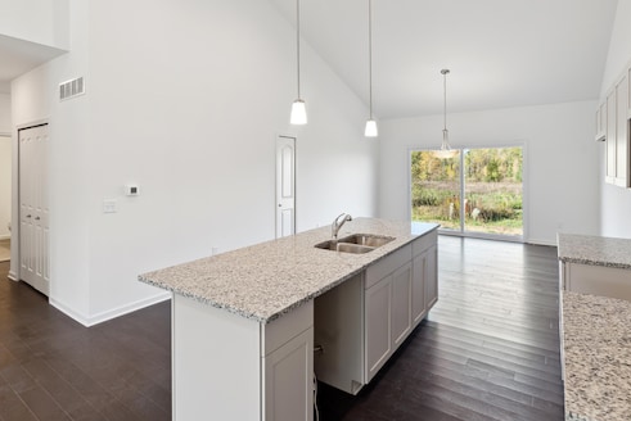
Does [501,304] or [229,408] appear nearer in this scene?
[229,408]

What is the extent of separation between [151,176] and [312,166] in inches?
127

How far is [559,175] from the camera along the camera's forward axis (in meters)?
7.34

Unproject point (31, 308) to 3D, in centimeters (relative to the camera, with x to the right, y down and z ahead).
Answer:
(-303, 104, 382)

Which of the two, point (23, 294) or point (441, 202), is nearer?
point (23, 294)

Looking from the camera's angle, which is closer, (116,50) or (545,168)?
(116,50)

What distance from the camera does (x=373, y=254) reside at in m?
2.54

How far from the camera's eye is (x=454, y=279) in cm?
513

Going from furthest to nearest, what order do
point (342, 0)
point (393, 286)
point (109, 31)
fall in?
point (342, 0)
point (109, 31)
point (393, 286)

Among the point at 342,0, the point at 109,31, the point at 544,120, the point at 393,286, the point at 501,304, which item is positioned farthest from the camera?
the point at 544,120

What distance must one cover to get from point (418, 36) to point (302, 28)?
1880 millimetres

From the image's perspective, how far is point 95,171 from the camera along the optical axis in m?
3.38

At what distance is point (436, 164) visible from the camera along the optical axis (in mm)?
8603

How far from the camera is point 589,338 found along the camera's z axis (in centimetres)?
140

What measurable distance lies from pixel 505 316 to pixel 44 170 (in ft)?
17.2

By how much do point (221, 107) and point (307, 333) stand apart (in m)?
3.58

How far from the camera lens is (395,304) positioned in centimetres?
284

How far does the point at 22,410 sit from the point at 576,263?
3.65m

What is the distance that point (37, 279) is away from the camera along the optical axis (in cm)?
429

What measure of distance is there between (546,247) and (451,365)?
18.3 ft

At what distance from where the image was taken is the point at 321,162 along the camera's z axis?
681 centimetres

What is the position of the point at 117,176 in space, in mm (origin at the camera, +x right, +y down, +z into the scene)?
(-1983, -343, 3561)

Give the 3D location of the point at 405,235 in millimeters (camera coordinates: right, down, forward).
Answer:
(769, 210, 3231)
